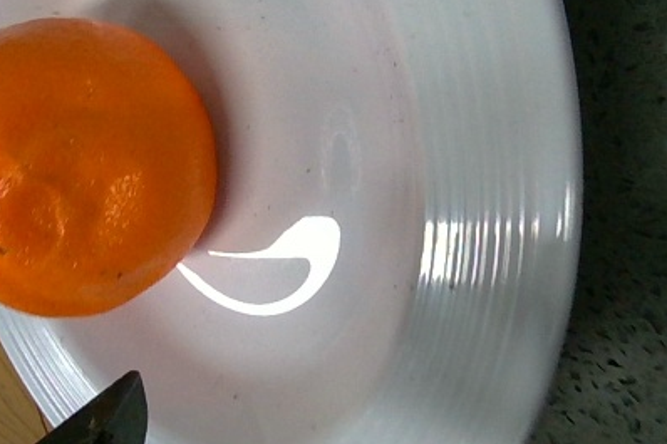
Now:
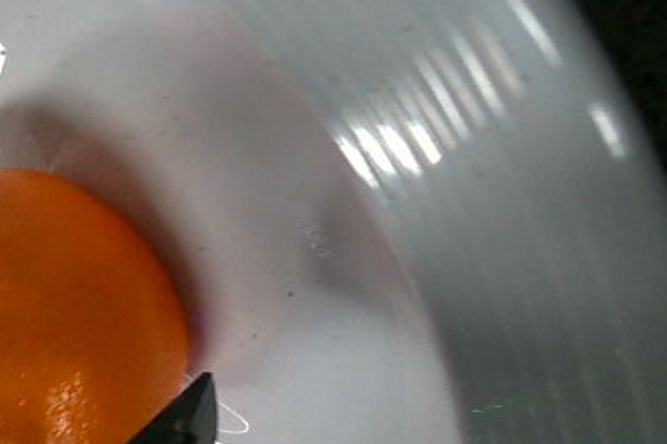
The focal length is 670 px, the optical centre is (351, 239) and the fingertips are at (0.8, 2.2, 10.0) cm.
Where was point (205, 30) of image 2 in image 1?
out of view
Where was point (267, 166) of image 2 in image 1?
[320, 66]
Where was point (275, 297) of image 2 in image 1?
[296, 173]
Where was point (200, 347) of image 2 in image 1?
[221, 212]
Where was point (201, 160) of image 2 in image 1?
[271, 54]
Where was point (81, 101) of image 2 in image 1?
out of view
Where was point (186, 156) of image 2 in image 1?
[260, 50]
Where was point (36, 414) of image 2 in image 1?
[98, 195]
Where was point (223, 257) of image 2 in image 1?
[264, 135]
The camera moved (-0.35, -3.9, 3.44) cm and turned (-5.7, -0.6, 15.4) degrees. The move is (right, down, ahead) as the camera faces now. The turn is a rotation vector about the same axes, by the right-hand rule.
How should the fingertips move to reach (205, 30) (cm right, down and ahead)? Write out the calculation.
Same point in image 1: out of view, so can't triangulate
Depth ≈ 10.2 cm
Right of the camera = (x − centre x) × depth ÷ focal length = (205 − 351) × 10.2 ÷ 670 = -2.2 cm
Down from the camera = (y − centre y) × depth ÷ focal length = (30 − 239) × 10.2 ÷ 670 = -3.2 cm
From the fingertips = (right, down, depth) − fingertips = (-2.2, -3.2, 10.2) − (0.8, 2.2, 10.0) = (-3.0, -5.4, 0.2) cm
Between the fingers? no
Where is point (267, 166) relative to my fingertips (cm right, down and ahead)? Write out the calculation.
Same point in image 1: (320, 66)
Lens distortion: small
Corrected for the turn = (320, 66) rotated by (5.7, 0.6, -15.4) degrees = (271, 8)
Shift in y = 8 − 166 = -158 px
Pixels from centre = 8 − 239 = -231 px
Depth = (focal length × move down − pixels from centre × move ahead) ÷ shift = (670 × (-3.9) − (-231) × 3.44) ÷ (-158) = (-2613 − (-794.64)) ÷ (-158) = -1818.36 ÷ (-158) = 11.5 cm
Right of the camera = (x − centre x) × depth ÷ focal length = (267 − 351) × 11.5 ÷ 670 = -1.4 cm
Down from the camera = (y − centre y) × depth ÷ focal length = (166 − 239) × 11.5 ÷ 670 = -1.3 cm
From the fingertips = (right, down, depth) − fingertips = (-1.4, -1.3, 11.5) − (0.8, 2.2, 10.0) = (-2.2, -3.5, 1.5) cm
Between the fingers? no
